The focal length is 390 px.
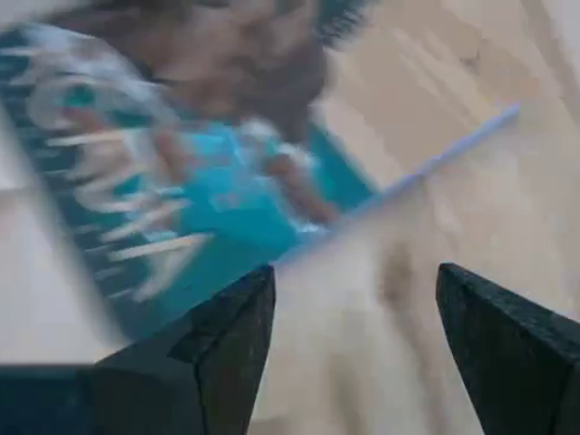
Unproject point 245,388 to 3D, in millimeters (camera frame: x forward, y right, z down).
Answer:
(80, -9, 35)

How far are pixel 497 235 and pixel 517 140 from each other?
0.053 metres

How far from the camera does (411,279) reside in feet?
0.523

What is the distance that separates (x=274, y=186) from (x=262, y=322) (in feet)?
0.279

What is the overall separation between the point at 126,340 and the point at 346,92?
14.1cm

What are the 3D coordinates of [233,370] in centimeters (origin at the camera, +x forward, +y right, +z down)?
(7.3, -1.0, 2.8)

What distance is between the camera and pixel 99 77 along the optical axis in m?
0.179

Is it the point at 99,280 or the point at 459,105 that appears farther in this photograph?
the point at 459,105

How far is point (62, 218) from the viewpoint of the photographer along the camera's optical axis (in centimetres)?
15.7

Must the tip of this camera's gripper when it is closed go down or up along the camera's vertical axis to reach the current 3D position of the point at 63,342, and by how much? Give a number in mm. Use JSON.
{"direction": "down", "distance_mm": 25}

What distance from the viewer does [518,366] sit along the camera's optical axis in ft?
0.218

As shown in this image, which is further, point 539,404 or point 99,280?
point 99,280

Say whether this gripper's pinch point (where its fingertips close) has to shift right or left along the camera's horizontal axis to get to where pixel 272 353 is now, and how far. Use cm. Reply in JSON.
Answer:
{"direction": "left", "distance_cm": 2.7}

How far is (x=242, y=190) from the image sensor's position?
166 millimetres

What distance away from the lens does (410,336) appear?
15.1cm

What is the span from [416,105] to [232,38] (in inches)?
3.75

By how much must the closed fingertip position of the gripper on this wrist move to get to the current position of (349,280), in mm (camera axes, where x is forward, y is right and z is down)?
(50, 4, 7)

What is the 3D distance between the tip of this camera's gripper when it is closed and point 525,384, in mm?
49

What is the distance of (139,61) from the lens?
183mm

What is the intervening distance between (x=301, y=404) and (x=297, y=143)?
10.6 centimetres

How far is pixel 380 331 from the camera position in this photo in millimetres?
151

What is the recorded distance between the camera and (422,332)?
15.2cm

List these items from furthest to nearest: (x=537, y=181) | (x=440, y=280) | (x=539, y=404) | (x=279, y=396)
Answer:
1. (x=537, y=181)
2. (x=279, y=396)
3. (x=440, y=280)
4. (x=539, y=404)

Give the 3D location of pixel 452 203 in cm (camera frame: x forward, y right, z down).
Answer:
(17.2, 7.4, -0.6)

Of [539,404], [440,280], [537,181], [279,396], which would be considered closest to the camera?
[539,404]

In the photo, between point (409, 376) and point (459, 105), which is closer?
point (409, 376)

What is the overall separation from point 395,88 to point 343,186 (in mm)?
61
